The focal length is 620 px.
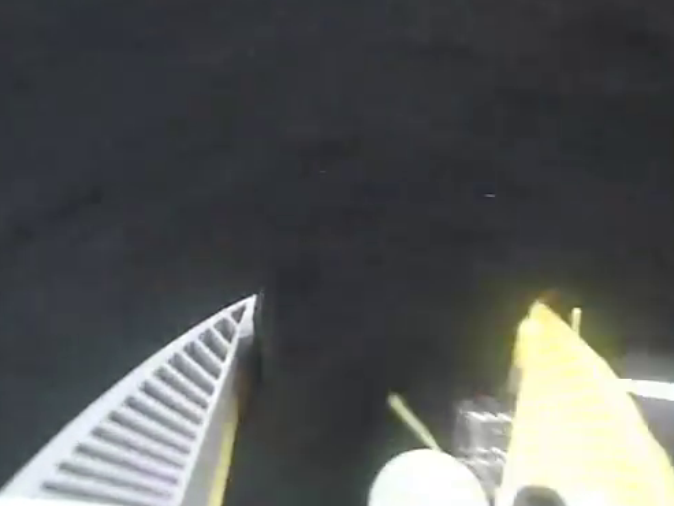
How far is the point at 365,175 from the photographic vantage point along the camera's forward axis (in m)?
0.200

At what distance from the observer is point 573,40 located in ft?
0.692

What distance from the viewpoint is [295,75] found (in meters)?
0.209

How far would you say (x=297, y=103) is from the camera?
206 mm

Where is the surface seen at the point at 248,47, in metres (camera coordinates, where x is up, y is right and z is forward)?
(0.071, -0.031, 0.211)

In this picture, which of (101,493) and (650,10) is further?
(650,10)

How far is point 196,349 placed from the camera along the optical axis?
115 mm

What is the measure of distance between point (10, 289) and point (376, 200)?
11.7 centimetres

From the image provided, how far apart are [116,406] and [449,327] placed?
0.375 ft

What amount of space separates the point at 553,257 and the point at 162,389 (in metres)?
0.133

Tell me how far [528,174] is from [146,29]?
0.455ft

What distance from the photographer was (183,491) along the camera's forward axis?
0.086m

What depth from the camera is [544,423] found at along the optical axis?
96mm

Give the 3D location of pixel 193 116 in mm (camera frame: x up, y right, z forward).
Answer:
(45, -48, 205)

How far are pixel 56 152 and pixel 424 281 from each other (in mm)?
126

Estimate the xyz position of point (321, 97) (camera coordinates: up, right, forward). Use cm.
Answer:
(5.2, -0.5, 20.7)

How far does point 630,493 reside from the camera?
81 millimetres

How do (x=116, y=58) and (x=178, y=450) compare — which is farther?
(x=116, y=58)

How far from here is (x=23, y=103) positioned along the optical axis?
20.5 cm

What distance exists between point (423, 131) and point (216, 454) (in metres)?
0.134

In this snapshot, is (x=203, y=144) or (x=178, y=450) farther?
(x=203, y=144)
